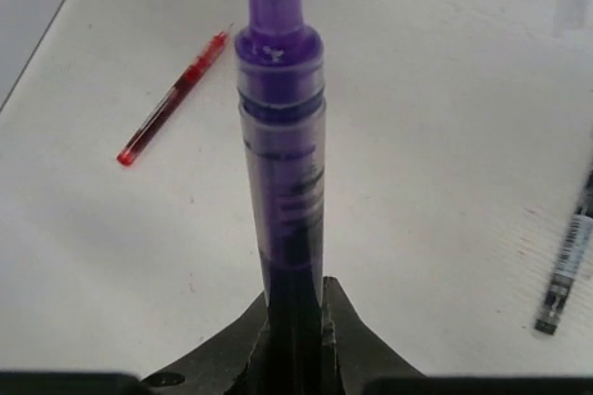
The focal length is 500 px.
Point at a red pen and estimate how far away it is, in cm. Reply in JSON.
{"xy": [208, 55], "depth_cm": 34.0}
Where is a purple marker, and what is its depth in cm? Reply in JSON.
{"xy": [280, 49], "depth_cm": 5.3}
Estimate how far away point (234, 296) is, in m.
0.307
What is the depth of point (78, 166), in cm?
37.6
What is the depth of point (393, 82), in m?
0.291
